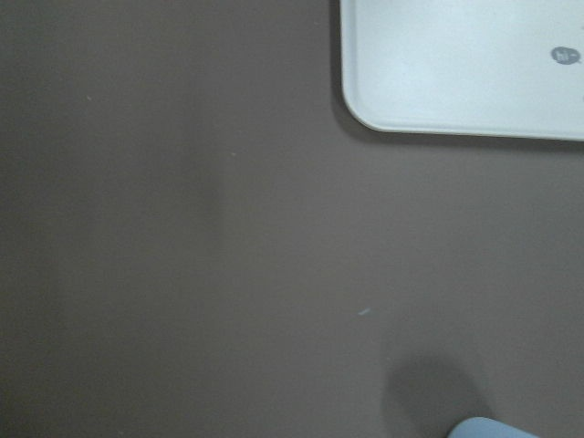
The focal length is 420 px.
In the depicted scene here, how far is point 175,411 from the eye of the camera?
290 millimetres

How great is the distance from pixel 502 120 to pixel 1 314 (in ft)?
1.316

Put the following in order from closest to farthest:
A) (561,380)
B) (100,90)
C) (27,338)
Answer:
(27,338), (100,90), (561,380)

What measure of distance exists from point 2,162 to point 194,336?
177 mm

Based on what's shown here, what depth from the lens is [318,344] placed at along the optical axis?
309 mm

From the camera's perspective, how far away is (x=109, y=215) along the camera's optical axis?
0.295 metres

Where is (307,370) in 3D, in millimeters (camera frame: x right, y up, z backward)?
(11, -108, -306)

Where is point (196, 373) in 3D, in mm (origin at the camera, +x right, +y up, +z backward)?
(-66, -106, -294)

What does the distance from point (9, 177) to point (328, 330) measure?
9.69 inches

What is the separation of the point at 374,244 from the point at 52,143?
0.795 ft

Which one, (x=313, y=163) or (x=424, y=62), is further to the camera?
(x=424, y=62)

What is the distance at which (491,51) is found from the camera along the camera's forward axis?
0.360 metres

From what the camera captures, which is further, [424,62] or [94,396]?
[424,62]

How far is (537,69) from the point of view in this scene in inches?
14.35

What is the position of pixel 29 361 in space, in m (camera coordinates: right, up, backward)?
(-0.174, -0.093, -0.279)

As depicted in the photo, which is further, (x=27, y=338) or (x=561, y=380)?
(x=561, y=380)

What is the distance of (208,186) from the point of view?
0.307 m

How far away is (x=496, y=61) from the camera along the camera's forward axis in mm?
360

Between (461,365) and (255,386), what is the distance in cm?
15.8

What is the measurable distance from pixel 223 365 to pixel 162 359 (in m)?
0.041

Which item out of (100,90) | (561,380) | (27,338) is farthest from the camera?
(561,380)

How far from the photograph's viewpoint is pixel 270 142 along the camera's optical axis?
1.044ft

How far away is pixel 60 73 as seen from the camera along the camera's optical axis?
30.0 cm
